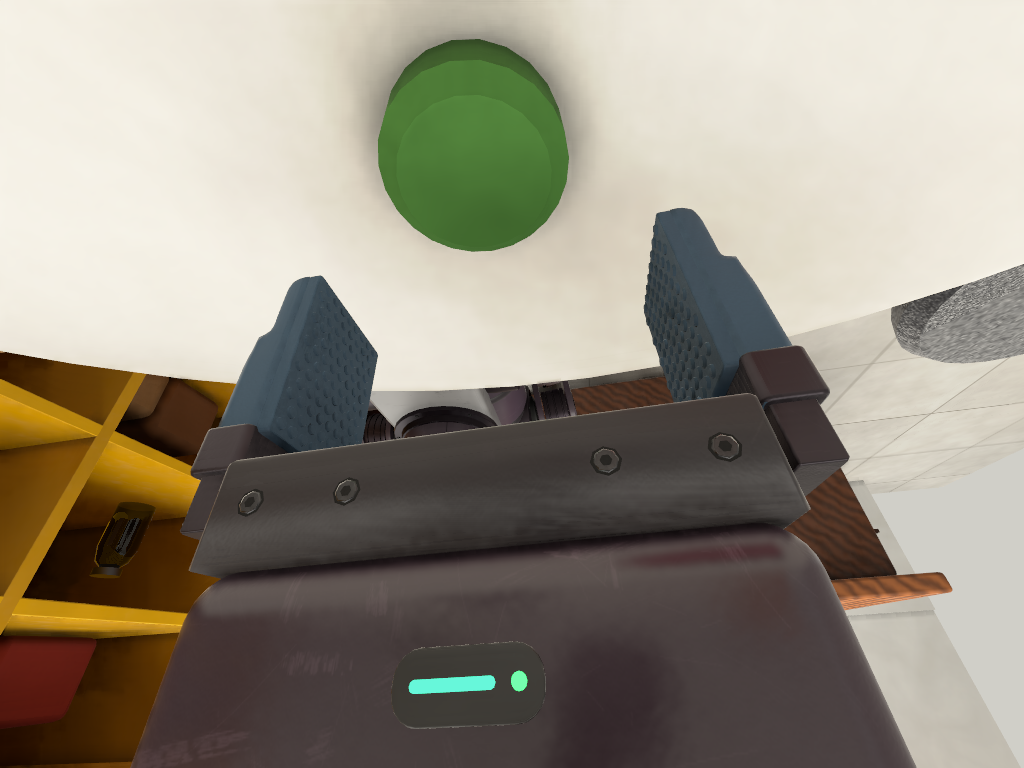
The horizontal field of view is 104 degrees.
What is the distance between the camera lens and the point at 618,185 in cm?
17.7

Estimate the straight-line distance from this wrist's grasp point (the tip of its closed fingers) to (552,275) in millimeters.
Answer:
97

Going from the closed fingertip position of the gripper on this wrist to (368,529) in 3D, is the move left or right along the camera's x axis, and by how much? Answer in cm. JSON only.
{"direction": "left", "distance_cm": 1.7}

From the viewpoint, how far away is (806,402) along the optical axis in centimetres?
7.0

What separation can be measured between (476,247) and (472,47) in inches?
2.57

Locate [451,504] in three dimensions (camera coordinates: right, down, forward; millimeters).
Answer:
(-9, 19, 64)

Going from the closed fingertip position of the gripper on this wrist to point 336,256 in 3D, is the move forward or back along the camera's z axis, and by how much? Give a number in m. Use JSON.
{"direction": "forward", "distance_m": 0.072}

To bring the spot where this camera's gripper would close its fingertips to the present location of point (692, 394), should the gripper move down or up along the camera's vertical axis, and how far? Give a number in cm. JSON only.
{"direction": "down", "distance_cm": 3.1}

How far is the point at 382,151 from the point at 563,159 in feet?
0.210

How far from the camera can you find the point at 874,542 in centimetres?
119.9

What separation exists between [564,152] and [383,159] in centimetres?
6.4

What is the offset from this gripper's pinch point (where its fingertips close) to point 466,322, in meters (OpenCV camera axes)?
(-0.022, -0.009, 0.115)

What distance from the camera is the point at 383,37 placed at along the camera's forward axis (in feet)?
0.429

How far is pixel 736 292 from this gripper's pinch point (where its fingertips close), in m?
0.069

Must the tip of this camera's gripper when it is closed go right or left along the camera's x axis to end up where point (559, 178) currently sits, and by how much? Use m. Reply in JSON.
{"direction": "right", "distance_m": 0.023}

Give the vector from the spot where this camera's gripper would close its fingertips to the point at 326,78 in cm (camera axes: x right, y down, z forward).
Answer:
(-5.8, -7.7, 1.1)

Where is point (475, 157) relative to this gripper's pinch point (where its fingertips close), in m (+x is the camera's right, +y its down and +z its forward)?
(-0.007, -0.050, 0.012)

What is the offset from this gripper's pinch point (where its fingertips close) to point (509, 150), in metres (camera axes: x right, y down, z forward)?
(0.005, -0.052, 0.011)

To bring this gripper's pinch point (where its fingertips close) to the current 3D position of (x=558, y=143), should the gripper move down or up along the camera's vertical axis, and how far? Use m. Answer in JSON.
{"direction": "up", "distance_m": 0.056}

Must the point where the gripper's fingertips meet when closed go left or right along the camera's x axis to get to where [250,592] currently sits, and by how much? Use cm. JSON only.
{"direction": "left", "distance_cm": 3.4}
